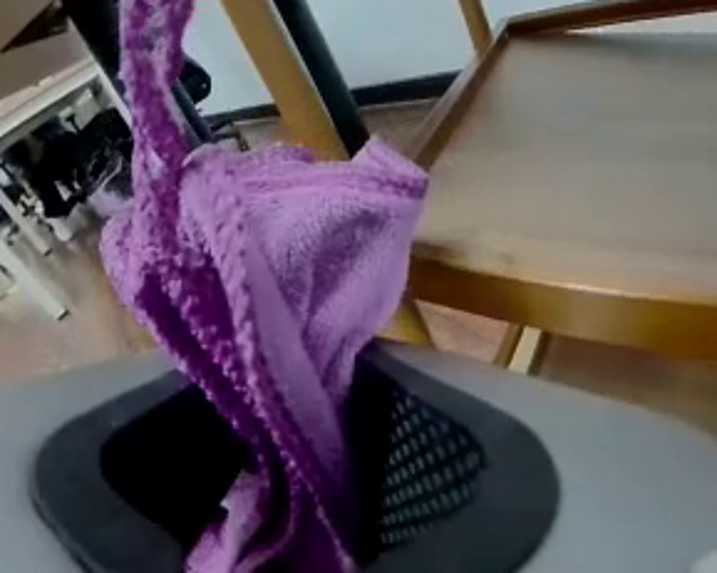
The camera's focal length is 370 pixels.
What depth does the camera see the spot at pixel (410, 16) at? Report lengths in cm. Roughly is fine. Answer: Roughly 105 centimetres.
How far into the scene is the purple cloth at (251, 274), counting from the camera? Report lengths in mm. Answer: I'd estimate 74 millimetres.
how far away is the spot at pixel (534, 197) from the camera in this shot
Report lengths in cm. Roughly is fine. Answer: 16 centimetres from the camera.
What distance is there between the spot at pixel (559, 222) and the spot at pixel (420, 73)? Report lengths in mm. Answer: Looks like 1351 millimetres.
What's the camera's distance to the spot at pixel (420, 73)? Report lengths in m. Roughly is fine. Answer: Close to 1.25 metres.
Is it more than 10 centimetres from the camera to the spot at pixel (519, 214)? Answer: Yes.
